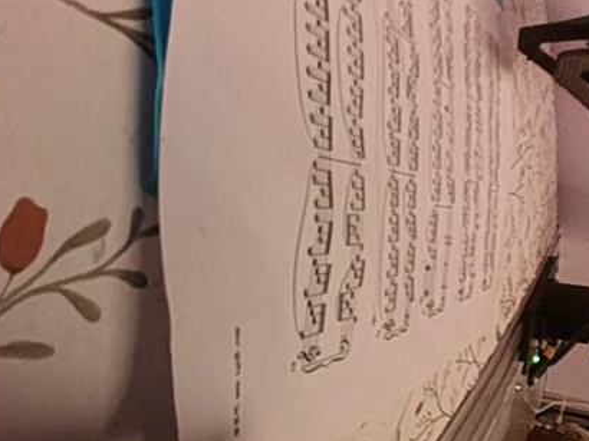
Between the point at 492,356 and the point at 558,75, the one lying at greater depth is the point at 492,356.
The distance from the point at 522,105 to the point at 148,22 is 36.3 centimeters.
Looking through the camera, the point at 517,193 is about 35.3 centimeters away.
The depth at the point at 142,141 is 8.1 centimeters.
Measured point to point, the point at 558,75 and the point at 446,312 are 13.9 centimeters apart.
Between the point at 148,22 and the point at 522,105, the one lying at greater depth is the point at 522,105.
